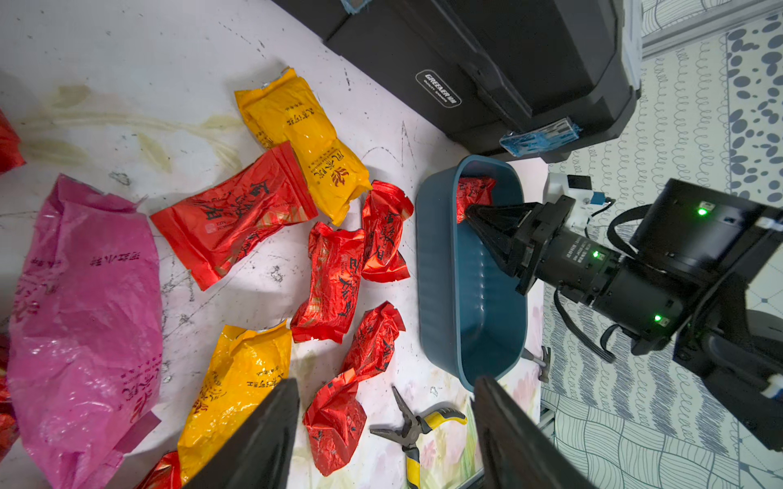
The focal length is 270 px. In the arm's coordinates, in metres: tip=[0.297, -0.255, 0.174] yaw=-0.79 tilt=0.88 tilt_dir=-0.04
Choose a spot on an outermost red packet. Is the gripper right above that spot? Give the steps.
Outermost red packet: at (322, 320)
Going straight down, the gripper lands at: (265, 328)
Gap right in the picture ≈ 0.042 m
Gap up in the picture ≈ 0.000 m
Picture right, in the arm's axes = (cos(yaw), sin(yaw)) = (cos(-0.79), sin(-0.79)) = (0.704, -0.710)
Picture up, in the arm's axes = (-sin(yaw), cos(yaw)) = (0.710, 0.704)
Move = gap right × picture right + gap up × picture up = 0.042 × (0.704, -0.710) + 0.000 × (0.710, 0.704) = (0.030, -0.030) m
Target = tip + move = (0.297, -0.255) + (0.030, -0.030) = (0.327, -0.285) m
Distance to move = √(0.030² + (-0.030)²) = 0.042 m
Lined up (within 0.02 m)? 0.042 ≥ 0.02, so no
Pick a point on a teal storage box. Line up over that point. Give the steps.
Teal storage box: at (471, 306)
Going straight down, the gripper lands at: (265, 328)
Gap right in the picture ≈ 0.303 m
Gap up in the picture ≈ -0.018 m (measured parallel to the ground, though from here the point appears above the landing spot)
Picture right, in the arm's axes = (cos(yaw), sin(yaw)) = (cos(-0.79), sin(-0.79)) = (0.704, -0.710)
Picture up, in the arm's axes = (-sin(yaw), cos(yaw)) = (0.710, 0.704)
Move = gap right × picture right + gap up × picture up = 0.303 × (0.704, -0.710) + (-0.018) × (0.710, 0.704) = (0.201, -0.228) m
Target = tip + move = (0.297, -0.255) + (0.201, -0.228) = (0.498, -0.483) m
Distance to move = √(0.201² + (-0.228)²) = 0.304 m
Lined up before moving (within 0.02 m)? 0.304 ≥ 0.02, so no
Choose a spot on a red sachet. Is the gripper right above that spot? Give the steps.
Red sachet: at (218, 223)
Going straight down, the gripper lands at: (265, 328)
Gap right in the picture ≈ -0.030 m
Gap up in the picture ≈ 0.068 m
Picture right, in the arm's axes = (cos(yaw), sin(yaw)) = (cos(-0.79), sin(-0.79)) = (0.704, -0.710)
Picture up, in the arm's axes = (-sin(yaw), cos(yaw)) = (0.710, 0.704)
Move = gap right × picture right + gap up × picture up = -0.030 × (0.704, -0.710) + 0.068 × (0.710, 0.704) = (0.027, 0.069) m
Target = tip + move = (0.297, -0.255) + (0.027, 0.069) = (0.324, -0.186) m
Distance to move = √(0.027² + 0.069²) = 0.074 m
Lined up (within 0.02 m)? 0.074 ≥ 0.02, so no
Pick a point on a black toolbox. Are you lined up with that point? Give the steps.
Black toolbox: at (496, 67)
Going straight down, the gripper lands at: (265, 328)
Gap right in the picture ≈ 0.152 m
Gap up in the picture ≈ 0.199 m
Picture right, in the arm's axes = (cos(yaw), sin(yaw)) = (cos(-0.79), sin(-0.79)) = (0.704, -0.710)
Picture up, in the arm's axes = (-sin(yaw), cos(yaw)) = (0.710, 0.704)
Move = gap right × picture right + gap up × picture up = 0.152 × (0.704, -0.710) + 0.199 × (0.710, 0.704) = (0.248, 0.032) m
Target = tip + move = (0.297, -0.255) + (0.248, 0.032) = (0.545, -0.223) m
Distance to move = √(0.248² + 0.032²) = 0.250 m
Lined up (within 0.02 m)? 0.250 ≥ 0.02, so no
